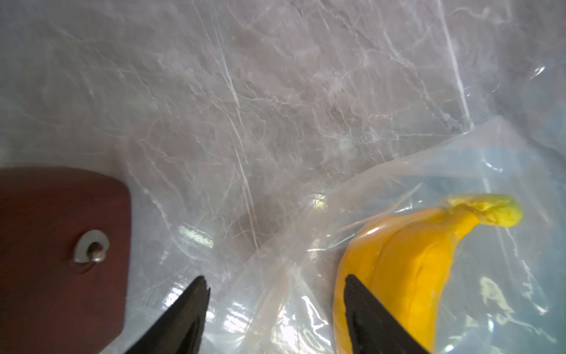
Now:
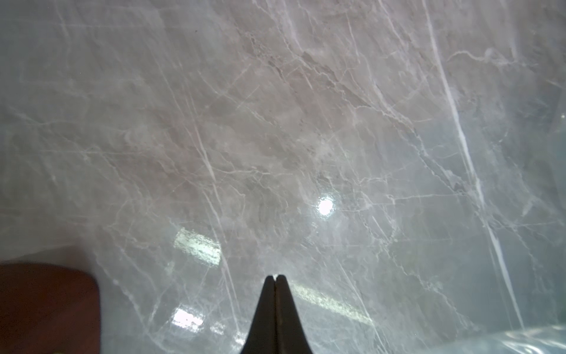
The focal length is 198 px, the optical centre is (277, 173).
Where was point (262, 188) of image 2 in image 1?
[281, 116]
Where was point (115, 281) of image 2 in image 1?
[145, 191]
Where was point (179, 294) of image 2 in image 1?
[203, 206]
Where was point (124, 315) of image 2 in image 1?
[152, 222]
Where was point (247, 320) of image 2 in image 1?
[263, 234]
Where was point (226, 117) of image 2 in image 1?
[250, 49]
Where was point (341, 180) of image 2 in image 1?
[352, 114]
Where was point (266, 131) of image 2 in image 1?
[286, 64]
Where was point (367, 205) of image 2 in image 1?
[374, 139]
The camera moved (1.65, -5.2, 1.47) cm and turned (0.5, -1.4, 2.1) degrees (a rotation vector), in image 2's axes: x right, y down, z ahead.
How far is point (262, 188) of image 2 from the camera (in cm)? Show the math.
Same point in image 1: (281, 116)
Lens distortion: small
Corrected for the turn = (281, 116) rotated by (-0.5, 1.4, -2.1) degrees = (284, 118)
Disparity in y = 118 - 188 = -70 px
Pixels from centre = 118 - 173 = -55 px
Depth = (focal length · move down - pixels from centre · move ahead) / disparity = (198 · (-5.2) - (-55) · 1.47) / (-70) = (-1029.6 - (-80.85)) / (-70) = -948.75 / (-70) = 13.6 cm
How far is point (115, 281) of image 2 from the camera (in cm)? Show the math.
Same point in image 1: (145, 191)
Lens distortion: small, but non-square pixels can throw off triangulation
Estimated depth ≈ 13.5 cm
